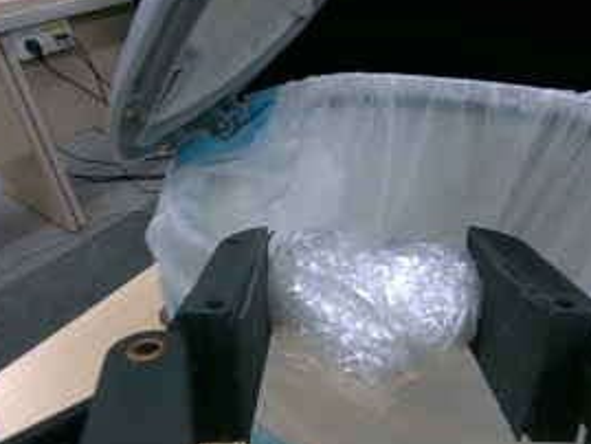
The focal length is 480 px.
checking depth order, point column 25, row 324 or point column 218, row 319 nearer the camera? point column 218, row 319
Is point column 69, row 84 less than 3 m from the camera? Write 1 for yes and 0 for no. 1
Can you tell me which is farther away, point column 552, row 414 or point column 16, row 330? point column 16, row 330
